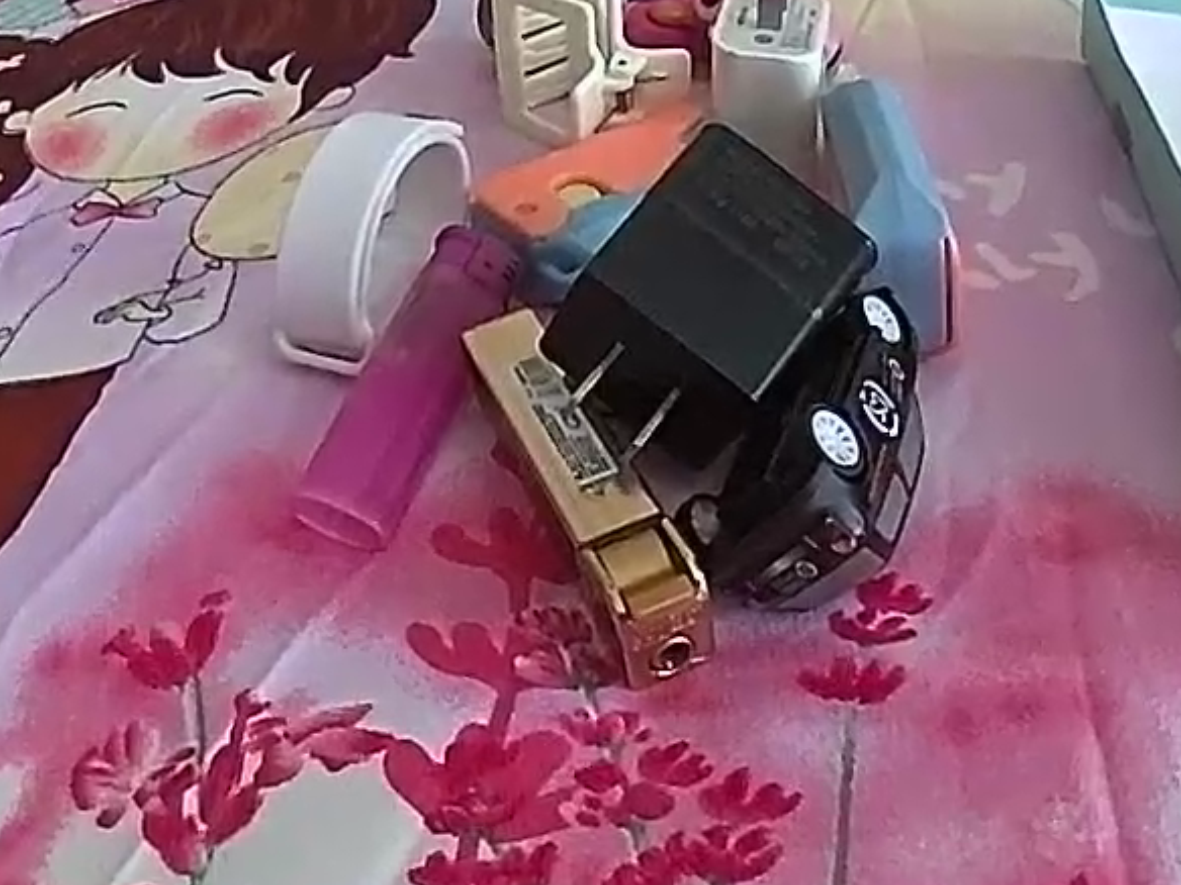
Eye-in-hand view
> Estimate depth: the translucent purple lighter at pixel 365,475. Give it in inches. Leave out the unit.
8.9
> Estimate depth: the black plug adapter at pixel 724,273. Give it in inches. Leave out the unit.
8.2
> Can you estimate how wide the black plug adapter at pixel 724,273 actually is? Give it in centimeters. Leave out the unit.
3.8
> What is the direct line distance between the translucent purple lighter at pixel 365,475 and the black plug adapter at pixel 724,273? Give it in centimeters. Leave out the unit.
7.5
